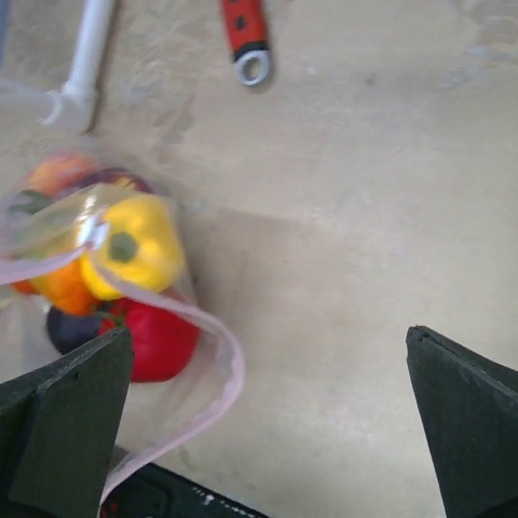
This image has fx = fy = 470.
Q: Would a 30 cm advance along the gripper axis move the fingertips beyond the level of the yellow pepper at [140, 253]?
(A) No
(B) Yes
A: B
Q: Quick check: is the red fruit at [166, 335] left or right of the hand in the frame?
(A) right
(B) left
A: B
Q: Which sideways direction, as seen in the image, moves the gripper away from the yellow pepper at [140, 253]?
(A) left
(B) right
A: B
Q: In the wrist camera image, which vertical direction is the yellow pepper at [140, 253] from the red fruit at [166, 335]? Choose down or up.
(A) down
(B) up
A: B
